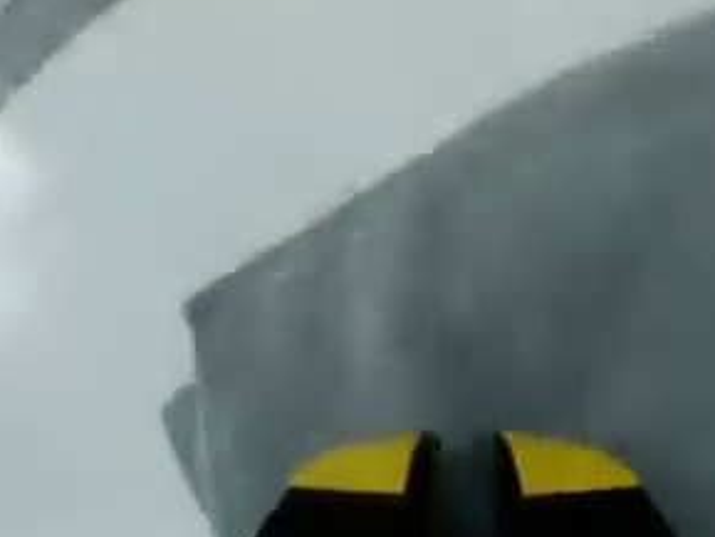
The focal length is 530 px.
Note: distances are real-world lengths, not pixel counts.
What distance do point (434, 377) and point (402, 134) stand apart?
0.134 metres

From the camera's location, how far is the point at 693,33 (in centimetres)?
18.3

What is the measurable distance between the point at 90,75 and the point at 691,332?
2.262ft

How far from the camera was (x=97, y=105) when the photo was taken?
1.597 ft

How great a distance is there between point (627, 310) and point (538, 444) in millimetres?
48

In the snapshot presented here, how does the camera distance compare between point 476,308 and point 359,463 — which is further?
point 476,308

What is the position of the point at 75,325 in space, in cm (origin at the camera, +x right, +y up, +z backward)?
(-16.7, -3.6, -27.7)

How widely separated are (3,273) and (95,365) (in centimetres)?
21.8

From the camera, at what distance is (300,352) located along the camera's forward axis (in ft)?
0.510

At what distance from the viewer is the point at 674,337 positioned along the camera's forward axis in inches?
4.49

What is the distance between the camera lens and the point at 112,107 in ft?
1.495

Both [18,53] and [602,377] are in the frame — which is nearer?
[602,377]

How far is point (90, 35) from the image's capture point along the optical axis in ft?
2.515

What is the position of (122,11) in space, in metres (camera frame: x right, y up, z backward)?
(-0.416, 0.412, -0.747)

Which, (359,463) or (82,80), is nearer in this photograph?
(359,463)

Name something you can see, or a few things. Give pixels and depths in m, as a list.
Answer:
- grey towel (632, 280): 0.127 m
- white table (134, 132): 0.387 m

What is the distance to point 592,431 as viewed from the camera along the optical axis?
0.112m

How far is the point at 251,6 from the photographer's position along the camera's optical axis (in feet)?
1.458
